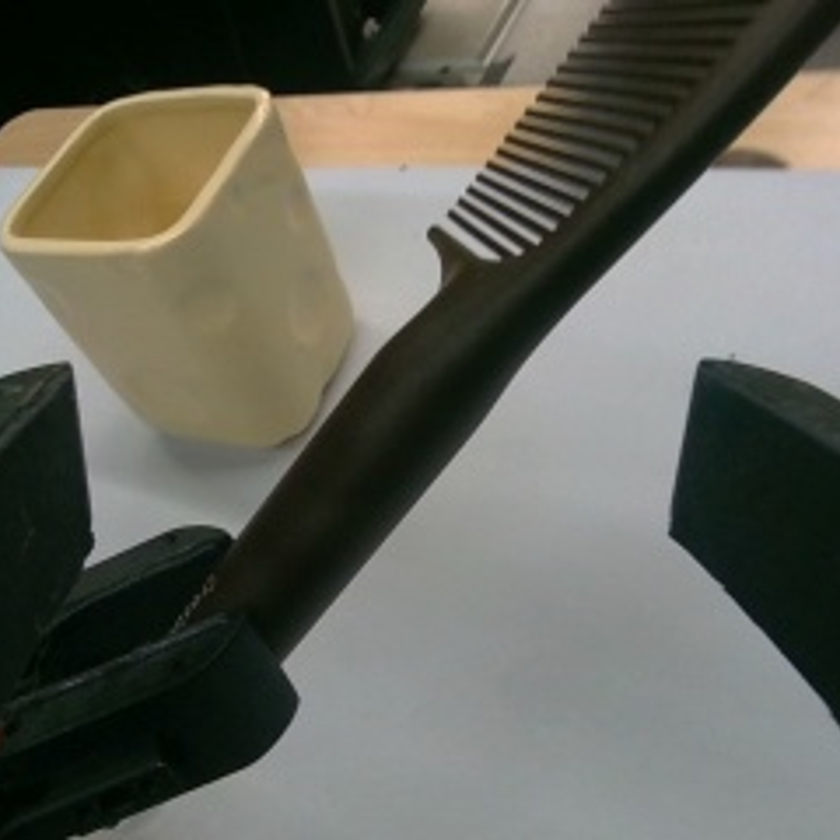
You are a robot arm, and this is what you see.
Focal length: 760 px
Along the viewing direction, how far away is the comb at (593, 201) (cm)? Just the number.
9.9
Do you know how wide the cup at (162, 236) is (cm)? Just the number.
13.4
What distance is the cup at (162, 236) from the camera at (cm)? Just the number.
22.0
